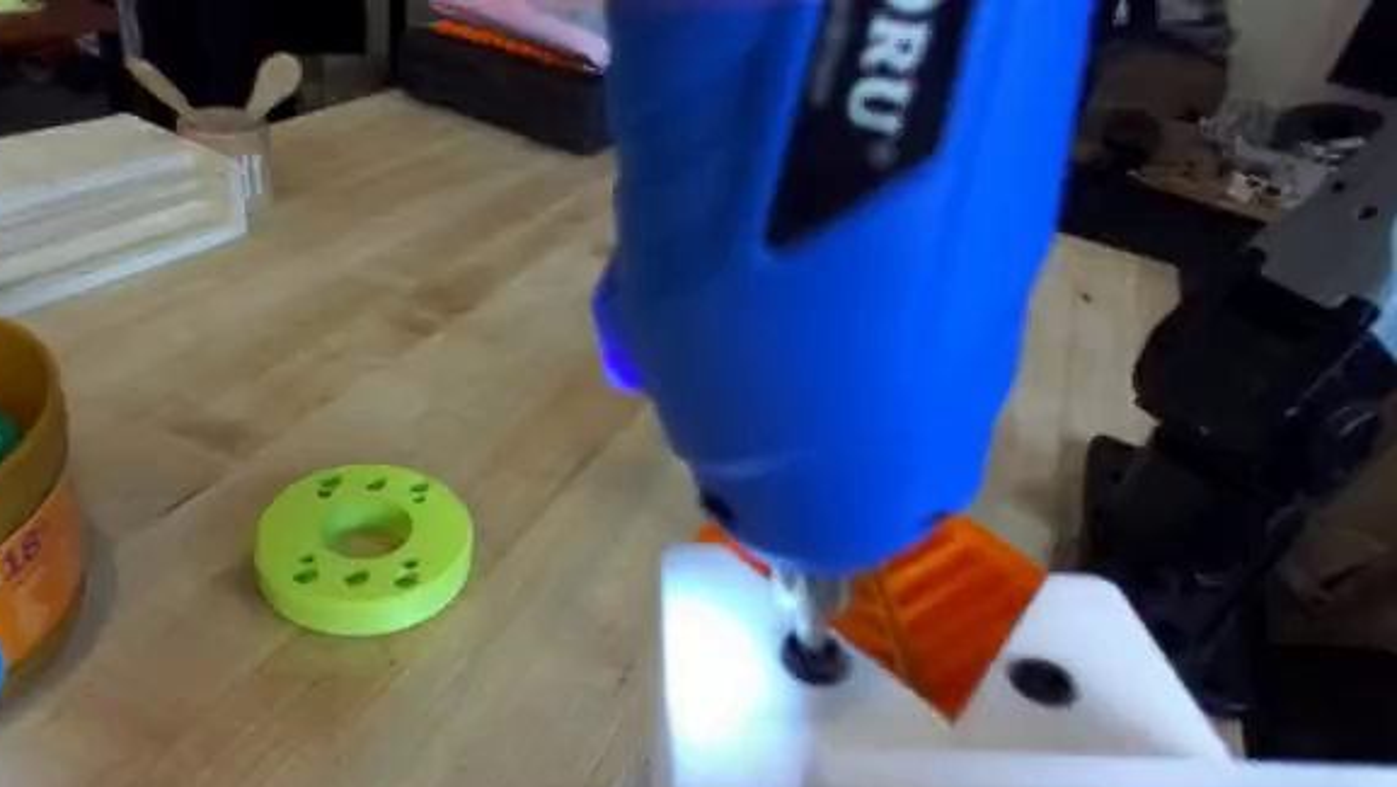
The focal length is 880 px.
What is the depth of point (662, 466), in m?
0.467
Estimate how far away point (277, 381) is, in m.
0.476
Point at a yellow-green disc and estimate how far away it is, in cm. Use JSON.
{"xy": [366, 524], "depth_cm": 38.7}
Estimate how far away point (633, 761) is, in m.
0.322
